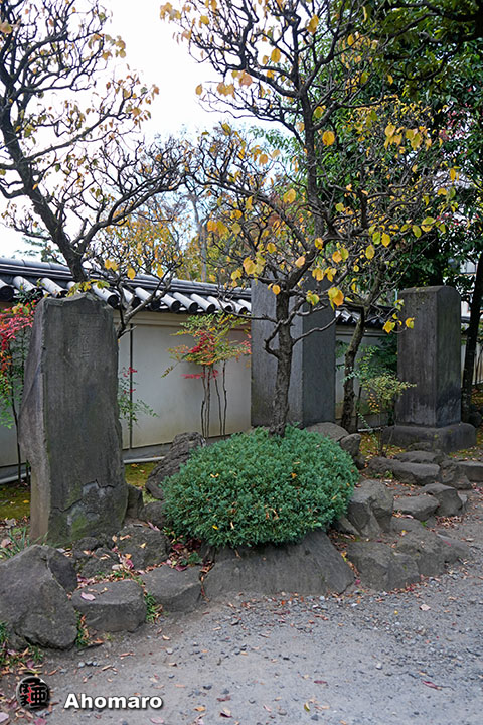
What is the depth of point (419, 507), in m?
5.171
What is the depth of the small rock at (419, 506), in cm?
524.6
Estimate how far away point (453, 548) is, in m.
4.302
